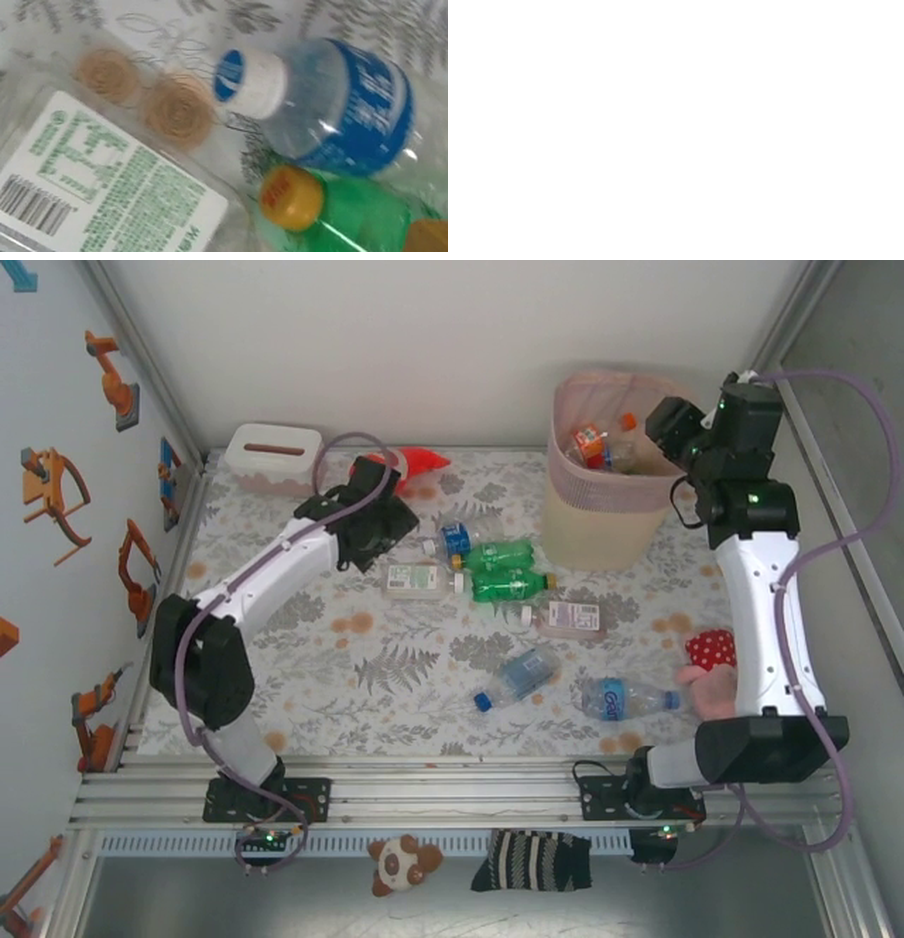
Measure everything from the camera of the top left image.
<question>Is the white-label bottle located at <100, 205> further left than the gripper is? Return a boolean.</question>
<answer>True</answer>
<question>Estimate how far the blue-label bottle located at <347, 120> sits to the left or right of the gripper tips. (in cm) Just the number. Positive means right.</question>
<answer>7.0</answer>
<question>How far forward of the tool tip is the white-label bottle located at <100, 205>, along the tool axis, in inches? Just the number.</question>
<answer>3.6</answer>
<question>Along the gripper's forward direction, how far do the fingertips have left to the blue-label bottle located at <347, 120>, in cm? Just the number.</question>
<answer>12.8</answer>
